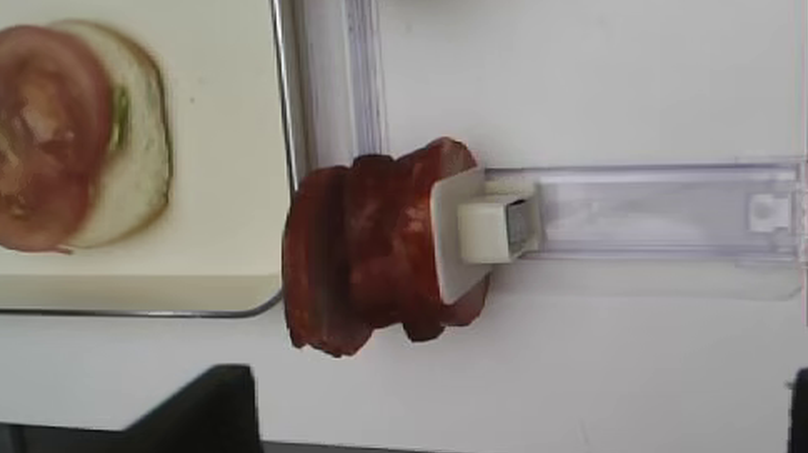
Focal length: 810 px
| fingers to the tomato slice near x=49, y=87 forward along the gripper's axis | 204 mm. |
| the tomato slice near x=49, y=87 horizontal side vs hand | Left. |
